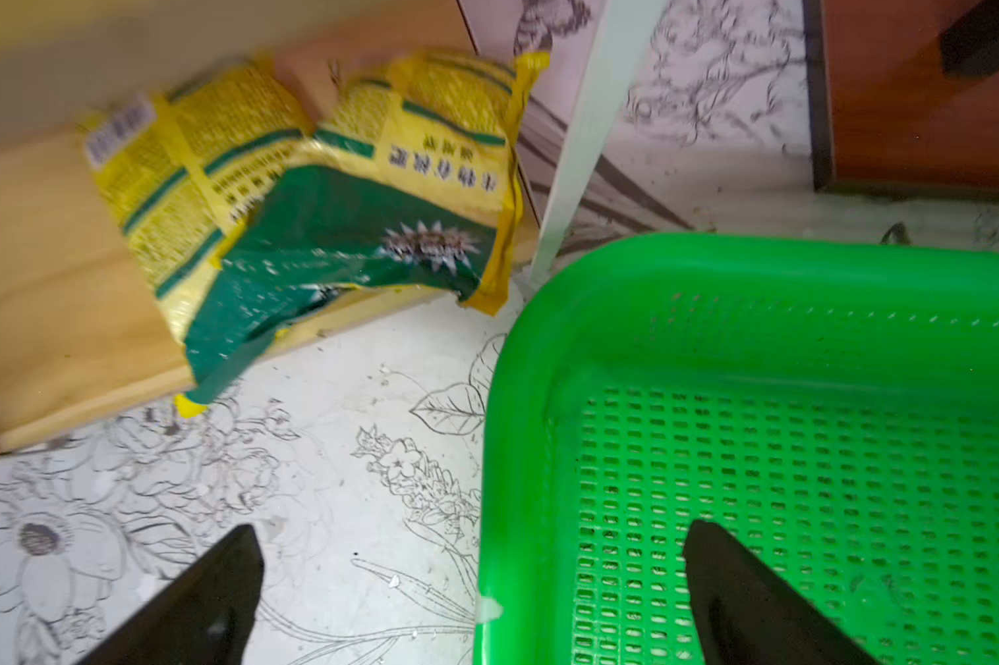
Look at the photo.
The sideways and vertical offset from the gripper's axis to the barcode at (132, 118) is 15.9 cm to the left and 6.6 cm up.
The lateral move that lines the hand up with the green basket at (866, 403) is 20.2 cm to the right.
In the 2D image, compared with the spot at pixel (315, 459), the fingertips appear lower.
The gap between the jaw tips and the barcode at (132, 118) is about 23.0 cm.
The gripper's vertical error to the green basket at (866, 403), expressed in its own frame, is 6.1 cm down.
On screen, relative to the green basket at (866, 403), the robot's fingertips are lower.
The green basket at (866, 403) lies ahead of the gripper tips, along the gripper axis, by 12.3 cm.
